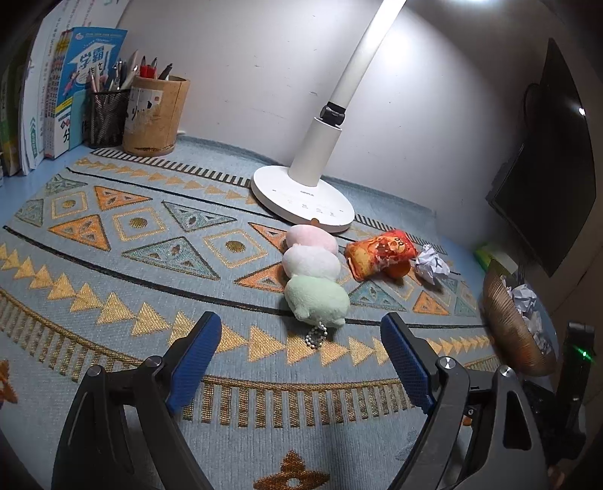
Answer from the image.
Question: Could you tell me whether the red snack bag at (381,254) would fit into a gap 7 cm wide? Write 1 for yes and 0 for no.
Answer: 1

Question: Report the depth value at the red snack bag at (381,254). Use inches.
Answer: From the lens, the red snack bag at (381,254) is about 9.6 in away.

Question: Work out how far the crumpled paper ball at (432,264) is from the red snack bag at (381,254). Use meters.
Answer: The straight-line distance between the crumpled paper ball at (432,264) and the red snack bag at (381,254) is 0.105 m.

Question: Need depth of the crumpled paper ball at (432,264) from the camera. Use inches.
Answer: The crumpled paper ball at (432,264) appears at a camera distance of 11.2 in.

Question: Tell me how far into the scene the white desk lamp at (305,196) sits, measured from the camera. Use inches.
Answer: The z-distance from the camera to the white desk lamp at (305,196) is 12.3 in.

